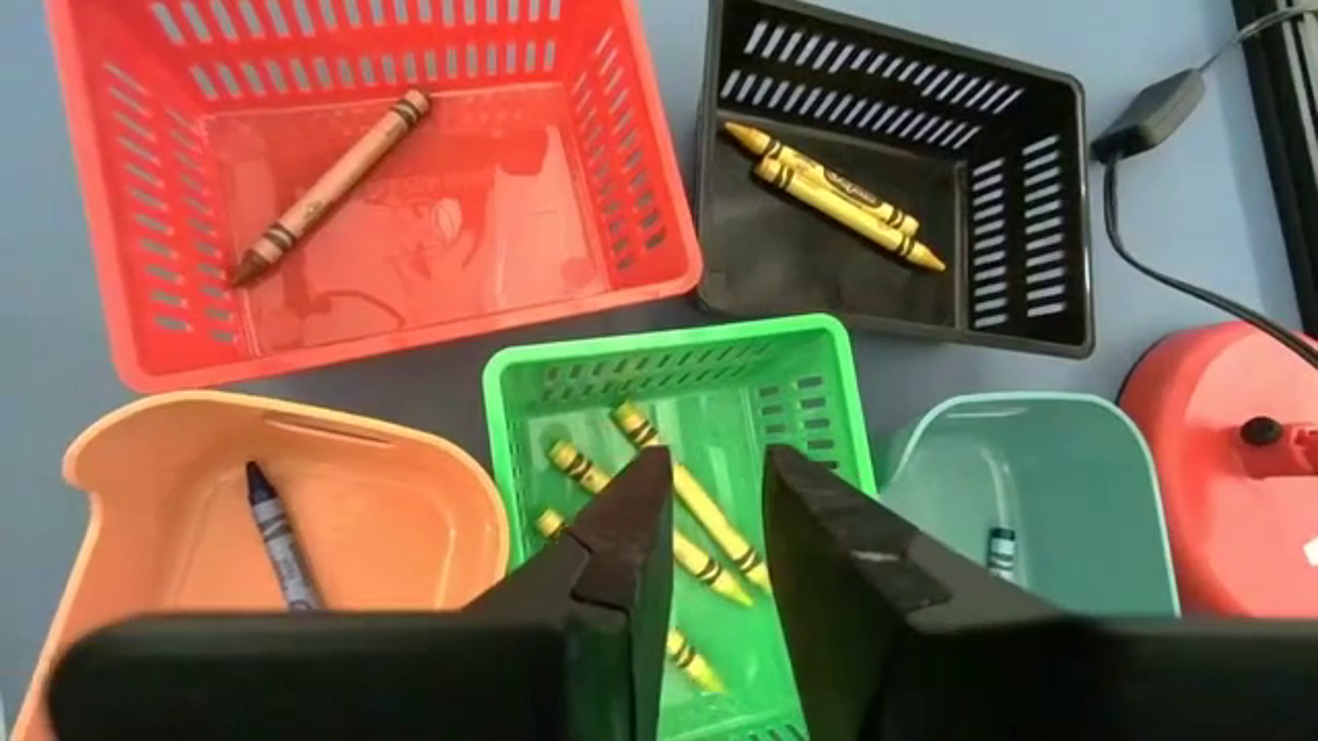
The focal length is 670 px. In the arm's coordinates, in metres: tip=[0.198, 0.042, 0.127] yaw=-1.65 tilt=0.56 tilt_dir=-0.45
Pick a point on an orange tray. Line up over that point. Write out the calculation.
Orange tray: pixel (124, 517)
Where the gripper would land: (602, 475)
Offset right in the image ≈ -0.131 m
Offset up in the image ≈ -0.010 m
Image right, in the arm's axes = (cos(yaw), sin(yaw)) = (cos(-1.65), sin(-1.65)) = (-0.079, -0.997)
Image up, in the arm's axes = (-sin(yaw), cos(yaw)) = (0.997, -0.079)
Move = offset right * image right + offset up * image up = -0.131 * (-0.079, -0.997) + (-0.010) * (0.997, -0.079) = (0.000, 0.131) m
Target = tip + move = (0.198, 0.042) + (0.000, 0.131) = (0.198, 0.173) m
Length of the move = sqrt(0.000^2 + 0.131^2) = 0.131 m
Already lined up (within 0.02 m)? 0.131 >= 0.02, so no
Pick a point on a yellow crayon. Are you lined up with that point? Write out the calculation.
Yellow crayon: pixel (835, 196)
Where the gripper would land: (602, 475)
Offset right in the image ≈ 0.093 m
Offset up in the image ≈ 0.113 m
Image right, in the arm's axes = (cos(yaw), sin(yaw)) = (cos(-1.65), sin(-1.65)) = (-0.079, -0.997)
Image up, in the arm's axes = (-sin(yaw), cos(yaw)) = (0.997, -0.079)
Move = offset right * image right + offset up * image up = 0.093 * (-0.079, -0.997) + 0.113 * (0.997, -0.079) = (0.105, -0.102) m
Target = tip + move = (0.198, 0.042) + (0.105, -0.102) = (0.303, -0.060) m
Length of the move = sqrt(0.105^2 + (-0.102)^2) = 0.146 m
Lined up (within 0.02 m)? 0.146 >= 0.02, so no
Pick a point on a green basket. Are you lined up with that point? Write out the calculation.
Green basket: pixel (680, 392)
Where the gripper would land: (602, 475)
Offset right in the image ≈ 0.029 m
Offset up in the image ≈ 0.031 m
Image right, in the arm's axes = (cos(yaw), sin(yaw)) = (cos(-1.65), sin(-1.65)) = (-0.079, -0.997)
Image up, in the arm's axes = (-sin(yaw), cos(yaw)) = (0.997, -0.079)
Move = offset right * image right + offset up * image up = 0.029 * (-0.079, -0.997) + 0.031 * (0.997, -0.079) = (0.029, -0.031) m
Target = tip + move = (0.198, 0.042) + (0.029, -0.031) = (0.227, 0.011) m
Length of the move = sqrt(0.029^2 + (-0.031)^2) = 0.042 m
Lined up (within 0.02 m)? 0.042 >= 0.02, so no
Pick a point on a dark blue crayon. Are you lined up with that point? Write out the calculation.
Dark blue crayon: pixel (274, 540)
Where the gripper would land: (602, 475)
Offset right in the image ≈ -0.102 m
Offset up in the image ≈ -0.019 m
Image right, in the arm's axes = (cos(yaw), sin(yaw)) = (cos(-1.65), sin(-1.65)) = (-0.079, -0.997)
Image up, in the arm's axes = (-sin(yaw), cos(yaw)) = (0.997, -0.079)
Move = offset right * image right + offset up * image up = -0.102 * (-0.079, -0.997) + (-0.019) * (0.997, -0.079) = (-0.011, 0.103) m
Target = tip + move = (0.198, 0.042) + (-0.011, 0.103) = (0.187, 0.145) m
Length of the move = sqrt((-0.011)^2 + 0.103^2) = 0.104 m
Lined up (within 0.02 m)? 0.104 >= 0.02, so no
